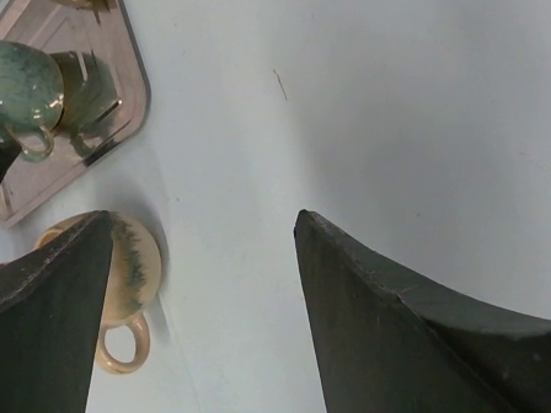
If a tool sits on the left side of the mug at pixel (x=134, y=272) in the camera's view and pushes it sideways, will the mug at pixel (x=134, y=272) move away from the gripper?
no

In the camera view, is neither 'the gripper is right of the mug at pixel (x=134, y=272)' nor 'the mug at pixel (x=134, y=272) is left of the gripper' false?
yes

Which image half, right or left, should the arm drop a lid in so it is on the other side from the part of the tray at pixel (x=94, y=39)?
right

